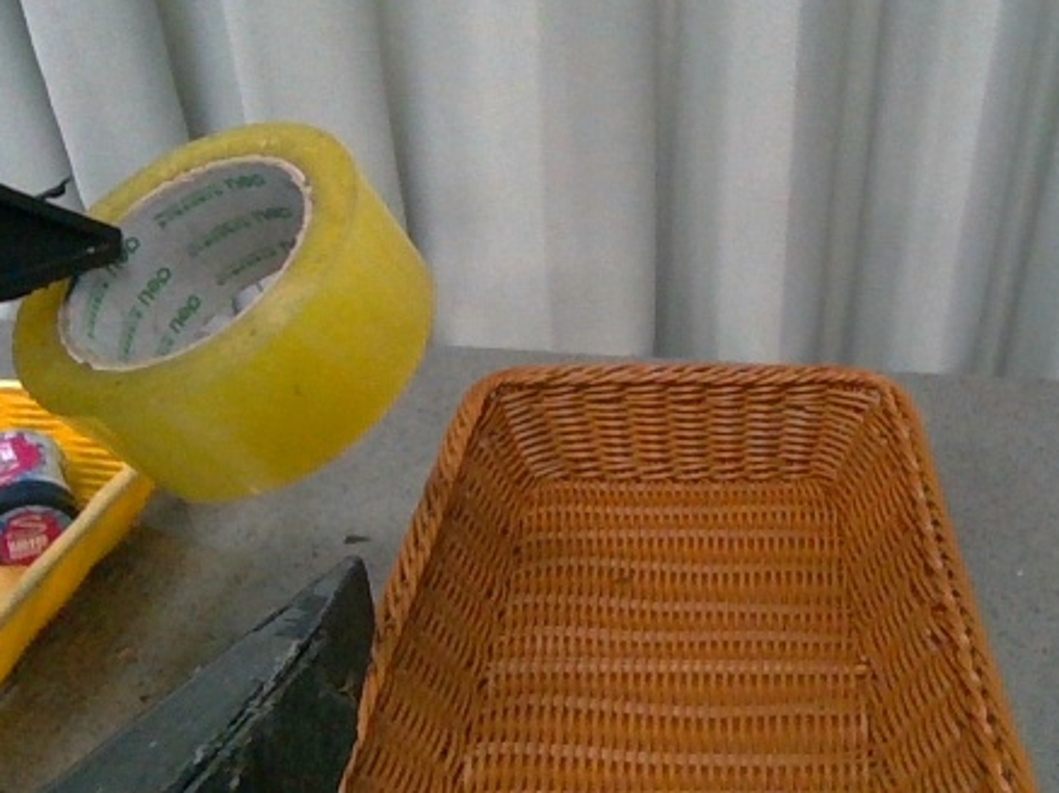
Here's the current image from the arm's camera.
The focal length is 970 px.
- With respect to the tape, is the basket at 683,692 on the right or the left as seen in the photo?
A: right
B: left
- A
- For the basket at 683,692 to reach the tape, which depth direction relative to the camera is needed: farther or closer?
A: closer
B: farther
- A
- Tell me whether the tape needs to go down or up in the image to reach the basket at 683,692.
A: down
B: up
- A
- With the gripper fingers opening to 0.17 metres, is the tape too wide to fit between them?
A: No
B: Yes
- A
